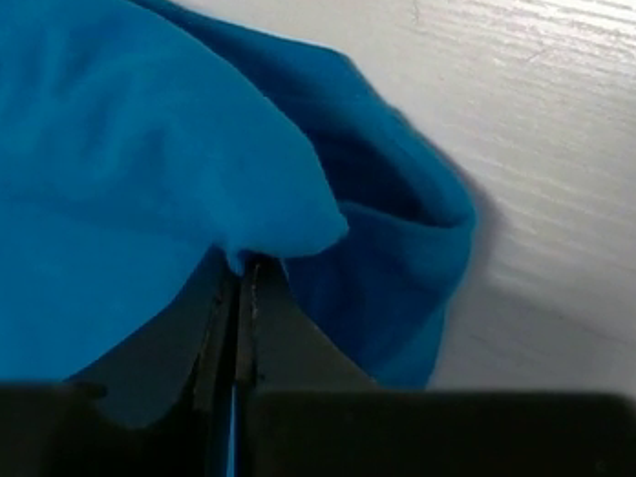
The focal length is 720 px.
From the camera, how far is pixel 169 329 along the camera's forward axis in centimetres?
9.6

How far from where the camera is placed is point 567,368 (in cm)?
18.1

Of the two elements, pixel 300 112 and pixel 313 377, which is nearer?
pixel 313 377

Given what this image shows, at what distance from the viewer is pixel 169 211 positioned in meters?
0.189

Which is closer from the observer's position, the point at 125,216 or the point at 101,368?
the point at 101,368

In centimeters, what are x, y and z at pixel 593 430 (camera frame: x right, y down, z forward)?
(1.3, 0.9, 3.4)

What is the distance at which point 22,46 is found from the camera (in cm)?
19.1

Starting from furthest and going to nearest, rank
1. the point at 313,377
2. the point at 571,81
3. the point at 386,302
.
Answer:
the point at 386,302 > the point at 571,81 > the point at 313,377

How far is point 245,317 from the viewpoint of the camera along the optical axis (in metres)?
0.103

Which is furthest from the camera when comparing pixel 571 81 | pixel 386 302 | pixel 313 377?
pixel 386 302

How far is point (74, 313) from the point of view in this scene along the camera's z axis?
0.215m

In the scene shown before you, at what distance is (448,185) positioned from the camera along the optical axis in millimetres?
180

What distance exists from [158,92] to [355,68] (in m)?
0.053

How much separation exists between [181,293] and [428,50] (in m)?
0.103

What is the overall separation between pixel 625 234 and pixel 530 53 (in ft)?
0.155

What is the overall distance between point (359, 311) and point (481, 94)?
63 mm

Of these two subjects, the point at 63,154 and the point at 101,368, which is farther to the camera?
the point at 63,154

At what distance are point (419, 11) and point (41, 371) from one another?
0.520 feet

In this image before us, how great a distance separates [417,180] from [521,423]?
0.498 feet

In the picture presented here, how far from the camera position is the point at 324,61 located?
0.630ft

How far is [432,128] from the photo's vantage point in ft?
0.606

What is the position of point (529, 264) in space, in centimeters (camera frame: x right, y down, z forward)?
(5.2, 0.6, 18.0)

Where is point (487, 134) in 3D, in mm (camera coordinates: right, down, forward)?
(42, -26, 179)
